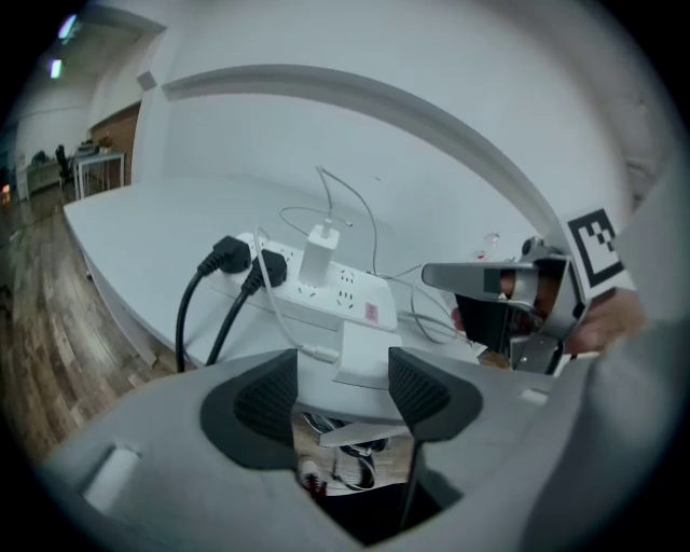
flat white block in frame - 1
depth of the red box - not in the image
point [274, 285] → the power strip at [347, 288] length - 8 centimetres
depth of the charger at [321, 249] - 16 centimetres
